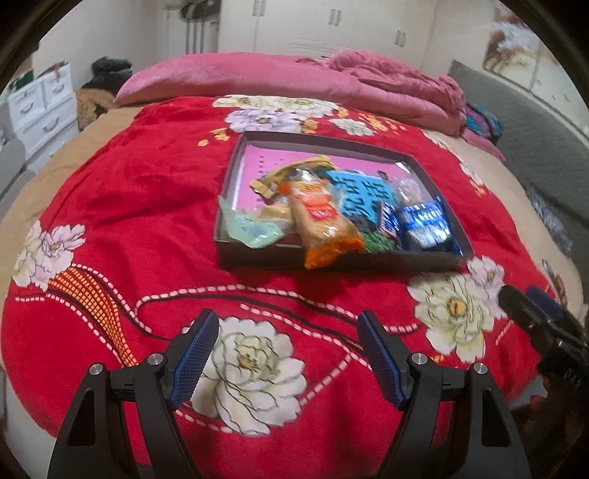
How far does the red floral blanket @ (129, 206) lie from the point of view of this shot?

22.6 centimetres

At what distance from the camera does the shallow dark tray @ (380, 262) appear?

20.8 centimetres

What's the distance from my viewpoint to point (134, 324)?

14.2 centimetres

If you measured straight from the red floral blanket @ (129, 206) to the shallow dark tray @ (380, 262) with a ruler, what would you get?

29.5 centimetres

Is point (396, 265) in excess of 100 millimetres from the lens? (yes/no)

Yes

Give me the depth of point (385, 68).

67.9 centimetres

